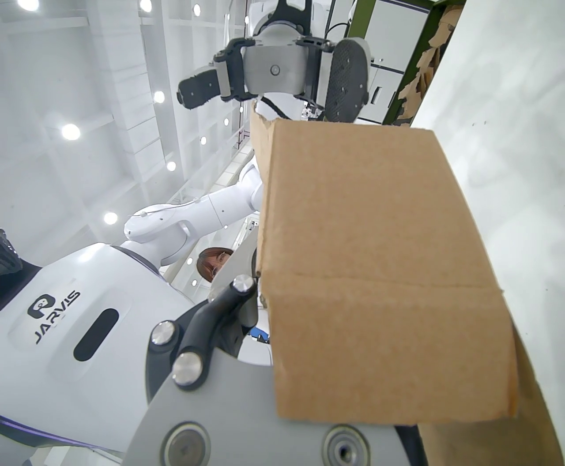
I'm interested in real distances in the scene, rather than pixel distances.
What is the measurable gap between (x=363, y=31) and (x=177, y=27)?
5069 millimetres

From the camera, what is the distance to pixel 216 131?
582.4cm

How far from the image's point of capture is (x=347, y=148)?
8.8 centimetres

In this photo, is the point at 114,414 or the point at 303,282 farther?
the point at 114,414

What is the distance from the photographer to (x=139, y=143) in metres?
3.967

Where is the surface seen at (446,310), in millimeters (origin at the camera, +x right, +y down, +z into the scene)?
(46, 23, 52)

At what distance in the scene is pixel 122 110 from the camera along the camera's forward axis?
356.2cm

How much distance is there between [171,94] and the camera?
411.7 centimetres

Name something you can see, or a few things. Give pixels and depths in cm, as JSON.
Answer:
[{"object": "carton", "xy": [374, 265], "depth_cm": 6.0}]

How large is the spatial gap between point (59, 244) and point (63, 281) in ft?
14.154

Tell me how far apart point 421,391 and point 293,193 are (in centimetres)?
6.7

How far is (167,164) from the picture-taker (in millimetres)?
4663

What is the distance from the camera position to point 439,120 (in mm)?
343

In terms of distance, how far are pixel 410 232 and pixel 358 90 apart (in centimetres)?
11.5

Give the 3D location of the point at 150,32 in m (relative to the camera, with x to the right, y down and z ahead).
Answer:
(-2.295, -3.531, 3.622)

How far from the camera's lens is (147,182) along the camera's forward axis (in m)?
4.312

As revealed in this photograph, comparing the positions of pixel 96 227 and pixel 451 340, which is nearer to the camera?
pixel 451 340

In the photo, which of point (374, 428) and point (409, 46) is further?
point (409, 46)
